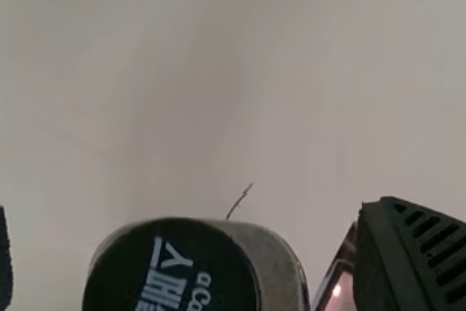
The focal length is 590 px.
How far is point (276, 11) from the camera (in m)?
0.346
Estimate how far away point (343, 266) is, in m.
0.292
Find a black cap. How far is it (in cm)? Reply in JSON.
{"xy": [169, 308], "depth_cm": 12.6}
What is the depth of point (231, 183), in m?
0.310
